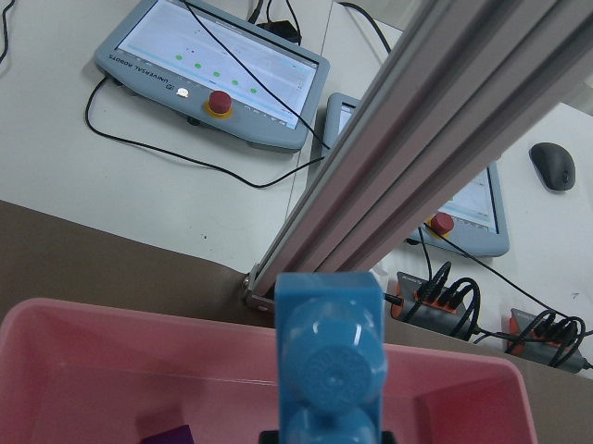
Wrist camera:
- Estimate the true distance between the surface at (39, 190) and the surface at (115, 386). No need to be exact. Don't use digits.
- two hundred seventy-five millimetres
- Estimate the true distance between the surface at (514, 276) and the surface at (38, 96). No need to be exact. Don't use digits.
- seven hundred one millimetres
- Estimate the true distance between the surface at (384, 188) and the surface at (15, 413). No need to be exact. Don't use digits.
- two hundred thirty-eight millimetres
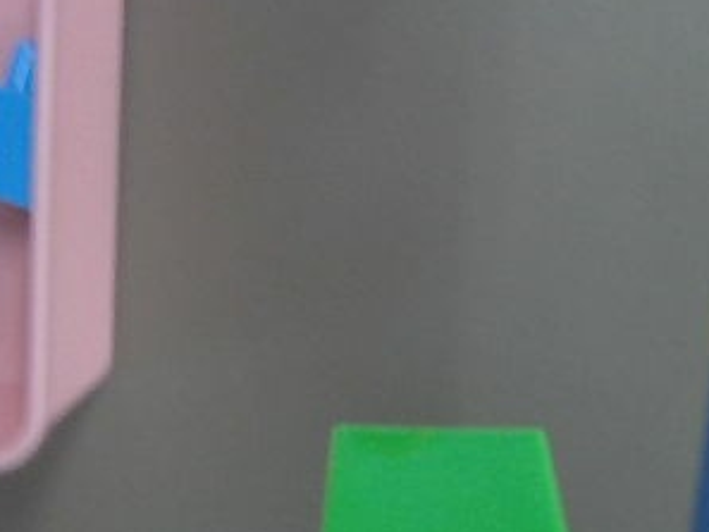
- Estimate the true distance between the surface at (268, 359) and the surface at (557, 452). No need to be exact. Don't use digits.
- one hundred two millimetres
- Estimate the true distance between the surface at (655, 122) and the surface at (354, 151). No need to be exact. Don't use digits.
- one hundred four millimetres
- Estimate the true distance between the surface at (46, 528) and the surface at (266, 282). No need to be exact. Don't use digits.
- one hundred twelve millimetres
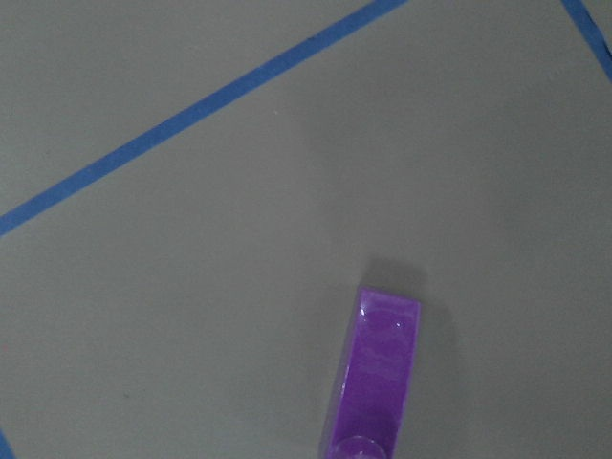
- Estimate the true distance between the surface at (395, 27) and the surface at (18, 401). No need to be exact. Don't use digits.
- two hundred ninety-eight millimetres
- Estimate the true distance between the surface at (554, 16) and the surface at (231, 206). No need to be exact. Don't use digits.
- two hundred six millimetres
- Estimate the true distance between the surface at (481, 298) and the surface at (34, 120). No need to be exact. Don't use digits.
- two hundred sixty-nine millimetres
